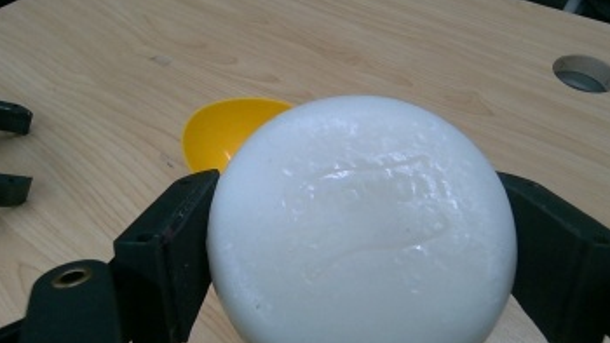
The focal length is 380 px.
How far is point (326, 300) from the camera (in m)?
0.070
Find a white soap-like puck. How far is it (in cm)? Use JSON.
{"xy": [363, 230], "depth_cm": 7.3}
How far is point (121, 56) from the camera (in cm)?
35.4
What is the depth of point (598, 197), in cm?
24.2
